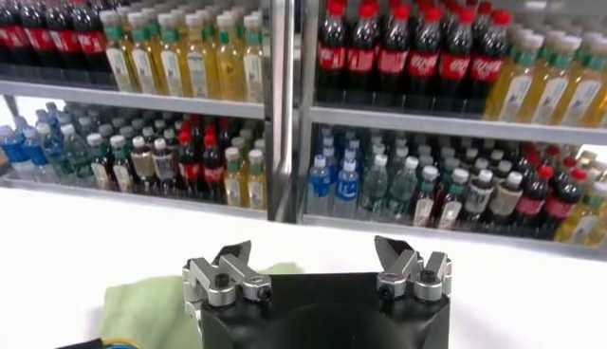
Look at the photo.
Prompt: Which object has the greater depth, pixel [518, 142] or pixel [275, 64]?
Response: pixel [518, 142]

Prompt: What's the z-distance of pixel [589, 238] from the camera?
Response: 82.9 centimetres

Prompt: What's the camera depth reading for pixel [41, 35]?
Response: 79.7 centimetres

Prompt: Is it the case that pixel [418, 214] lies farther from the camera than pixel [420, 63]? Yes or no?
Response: yes

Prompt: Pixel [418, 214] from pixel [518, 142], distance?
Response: 39.2 centimetres

